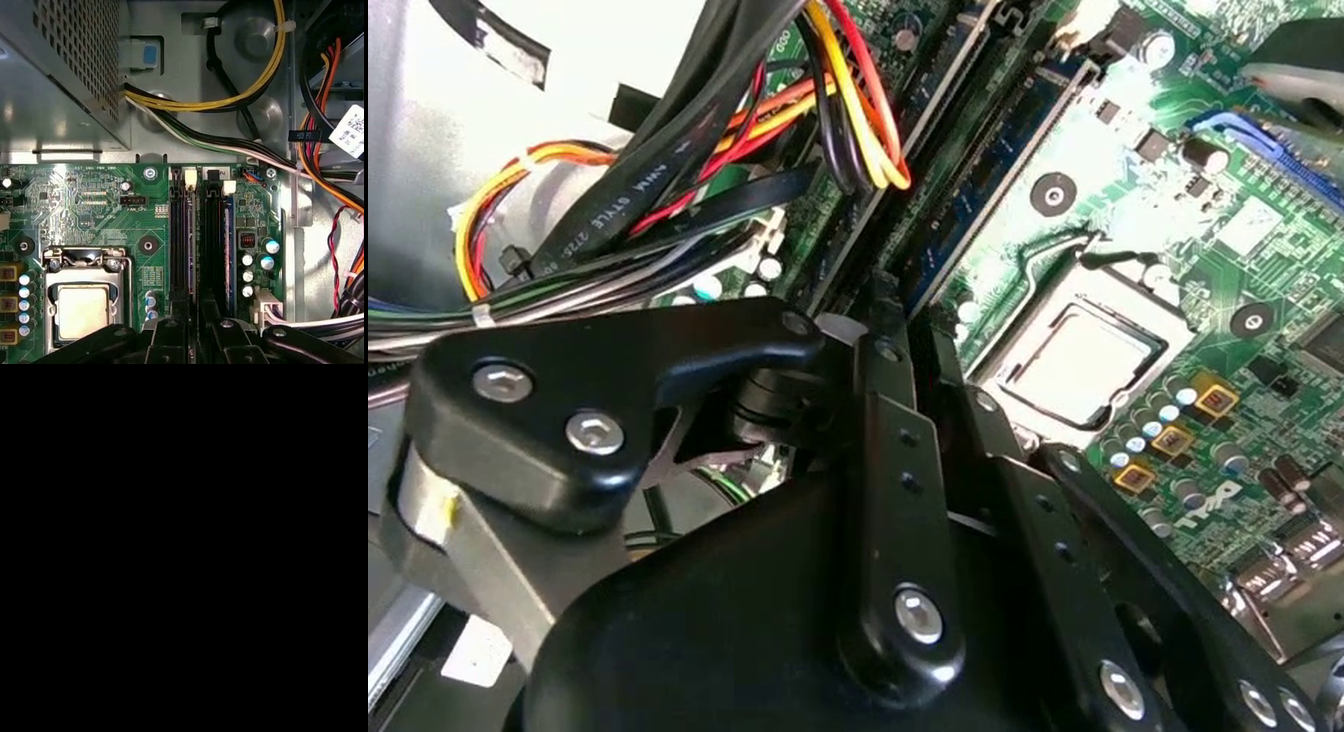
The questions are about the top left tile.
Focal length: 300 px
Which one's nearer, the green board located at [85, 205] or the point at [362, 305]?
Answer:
The point at [362, 305].
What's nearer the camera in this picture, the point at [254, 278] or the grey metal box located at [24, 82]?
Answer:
The grey metal box located at [24, 82].
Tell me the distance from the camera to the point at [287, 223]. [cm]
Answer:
~19.1 centimeters.
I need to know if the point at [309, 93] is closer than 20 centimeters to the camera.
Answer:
Yes.
